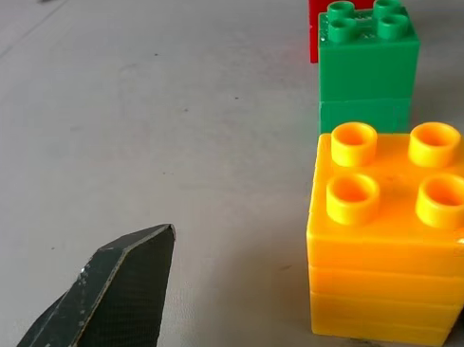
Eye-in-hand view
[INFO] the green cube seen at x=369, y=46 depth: 11 cm
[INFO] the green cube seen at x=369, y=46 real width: 3 cm
